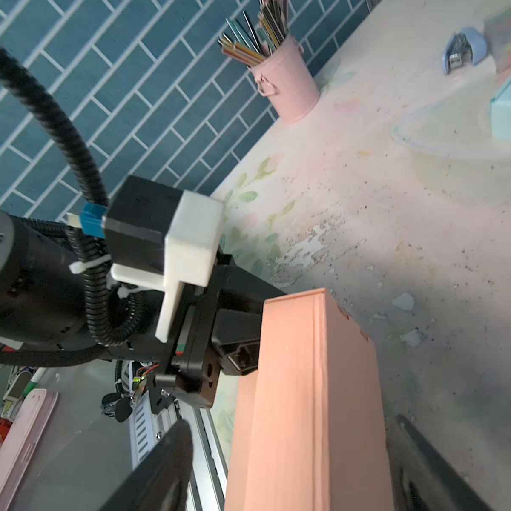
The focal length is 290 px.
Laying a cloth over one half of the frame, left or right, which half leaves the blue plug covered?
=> Left
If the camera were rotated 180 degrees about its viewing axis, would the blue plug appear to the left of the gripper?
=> No
